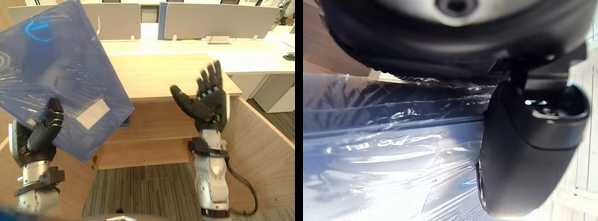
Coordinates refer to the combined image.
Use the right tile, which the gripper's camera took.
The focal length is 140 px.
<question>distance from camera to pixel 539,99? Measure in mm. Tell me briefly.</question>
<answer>Maybe 43 mm.</answer>
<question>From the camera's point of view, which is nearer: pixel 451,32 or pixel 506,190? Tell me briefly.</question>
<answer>Pixel 451,32, it seems.</answer>
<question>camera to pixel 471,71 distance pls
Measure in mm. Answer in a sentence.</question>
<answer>It's 45 mm away.</answer>
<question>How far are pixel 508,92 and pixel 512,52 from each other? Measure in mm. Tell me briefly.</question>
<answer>~12 mm</answer>
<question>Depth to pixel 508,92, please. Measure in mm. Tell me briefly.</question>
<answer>Maybe 45 mm.</answer>
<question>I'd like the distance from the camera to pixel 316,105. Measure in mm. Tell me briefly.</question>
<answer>Maybe 43 mm.</answer>
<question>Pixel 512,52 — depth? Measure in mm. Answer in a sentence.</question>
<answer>Its depth is about 38 mm.</answer>
